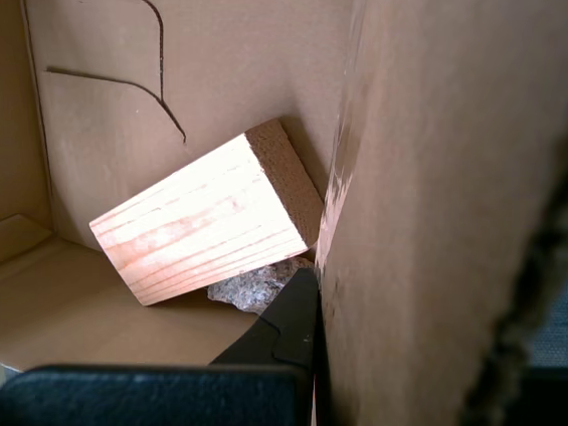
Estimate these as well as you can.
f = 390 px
Query: Where along the depth axis is pixel (135, 45), counting from the camera?
Result: approximately 215 mm
Query: Checking: how far is pixel (52, 162) from my camera right now?
Result: approximately 264 mm
Query: I'd like the distance from the camera to pixel (227, 191).
Result: approximately 172 mm
